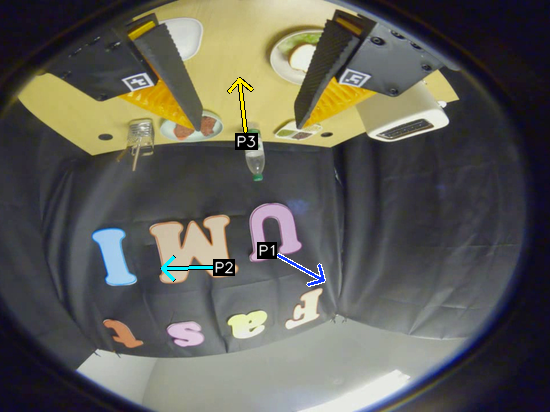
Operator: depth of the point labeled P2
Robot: 0.741 m
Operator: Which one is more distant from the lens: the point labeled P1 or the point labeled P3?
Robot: the point labeled P1
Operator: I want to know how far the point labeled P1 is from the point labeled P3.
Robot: 1.340 m
